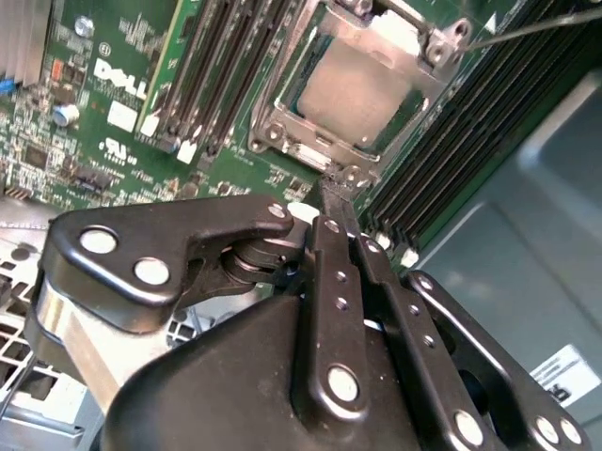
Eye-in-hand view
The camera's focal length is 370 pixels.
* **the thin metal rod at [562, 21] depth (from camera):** 121 mm
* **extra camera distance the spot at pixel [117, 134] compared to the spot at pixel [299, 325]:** 114 mm
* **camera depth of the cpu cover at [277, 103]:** 179 mm
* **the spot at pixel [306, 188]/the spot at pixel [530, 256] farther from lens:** The spot at pixel [306, 188]
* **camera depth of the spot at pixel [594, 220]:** 144 mm
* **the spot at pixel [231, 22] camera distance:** 162 mm
